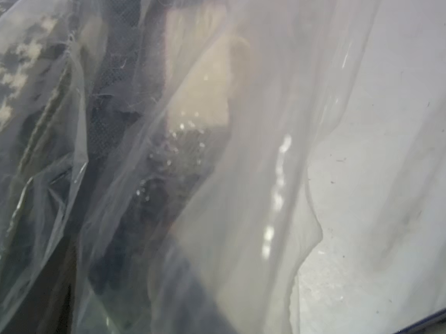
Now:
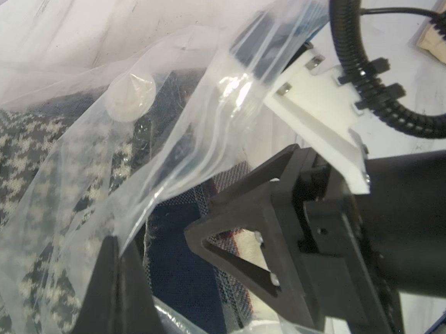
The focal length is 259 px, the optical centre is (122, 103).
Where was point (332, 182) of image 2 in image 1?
moved
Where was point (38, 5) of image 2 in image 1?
out of view
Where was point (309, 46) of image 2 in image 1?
moved
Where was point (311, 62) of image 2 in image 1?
moved
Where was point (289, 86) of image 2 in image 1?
moved
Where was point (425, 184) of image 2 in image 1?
moved
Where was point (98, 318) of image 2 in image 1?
on the gripper
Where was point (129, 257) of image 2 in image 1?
on the gripper
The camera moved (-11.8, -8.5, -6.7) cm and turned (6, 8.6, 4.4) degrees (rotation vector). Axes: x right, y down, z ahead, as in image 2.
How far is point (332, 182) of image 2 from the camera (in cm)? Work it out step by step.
In image 1: it moved, so can't triangulate
Depth by eye ≈ 12.2 cm
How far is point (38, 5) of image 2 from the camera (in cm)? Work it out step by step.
In image 1: out of view, so can't triangulate
Depth by eye ≈ 49.4 cm
